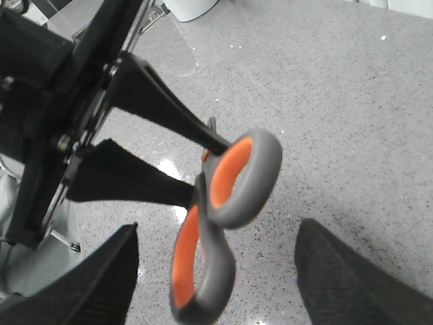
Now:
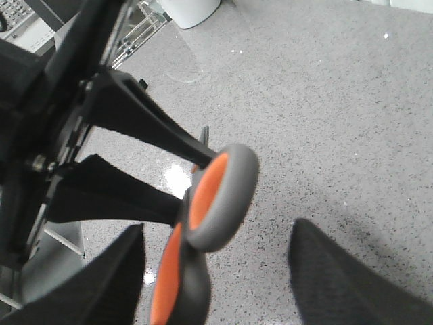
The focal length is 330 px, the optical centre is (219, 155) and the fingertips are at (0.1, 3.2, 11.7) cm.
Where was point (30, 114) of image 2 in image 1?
[58, 94]
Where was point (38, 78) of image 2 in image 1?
[66, 60]
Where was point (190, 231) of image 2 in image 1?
[214, 210]
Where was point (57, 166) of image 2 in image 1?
[80, 146]
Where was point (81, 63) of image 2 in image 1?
[105, 48]
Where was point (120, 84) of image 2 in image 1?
[143, 69]
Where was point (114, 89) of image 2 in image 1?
[138, 73]
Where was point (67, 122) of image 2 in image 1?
[91, 104]
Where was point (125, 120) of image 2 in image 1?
[145, 105]
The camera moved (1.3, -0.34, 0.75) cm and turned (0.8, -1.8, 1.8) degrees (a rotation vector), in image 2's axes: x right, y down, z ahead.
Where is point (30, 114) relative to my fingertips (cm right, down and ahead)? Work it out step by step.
Match in image 1: (58, 94)
Lens distortion: small
Corrected for the turn = (58, 94) rotated by (-0.8, 1.8, -1.8) degrees = (69, 104)
Disparity in x = 69 - 30 = 39 px
Pixels from centre = 69 - 219 = -150 px
Depth = (focal length * move right - pixels from centre * move ahead) / disparity = (330 * 1.3 - (-150) * 0.75) / 39 = (429 - (-112.5)) / 39 = 541.5 / 39 = 13.9 cm
Right of the camera ~ -7.8 cm
Down from the camera ~ -1.7 cm
From the fingertips = (right, down, depth) - fingertips = (-7.8, -1.7, 13.9) - (0.1, 3.2, 11.7) = (-7.9, -4.9, 2.2) cm
Between the fingers? no
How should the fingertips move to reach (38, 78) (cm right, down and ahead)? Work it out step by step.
Match in image 1: (66, 60)
Lens distortion: small
Corrected for the turn = (66, 60) rotated by (-0.8, 1.8, -1.8) degrees = (76, 71)
Disparity in x = 76 - 38 = 38 px
Pixels from centre = 76 - 219 = -143 px
Depth = (focal length * move right - pixels from centre * move ahead) / disparity = (330 * 1.3 - (-143) * 0.75) / 38 = (429 - (-107.25)) / 38 = 536.25 / 38 = 14.1 cm
Right of the camera ~ -7.6 cm
Down from the camera ~ -3.2 cm
From the fingertips = (right, down, depth) - fingertips = (-7.6, -3.2, 14.1) - (0.1, 3.2, 11.7) = (-7.7, -6.4, 2.4) cm
Between the fingers? no
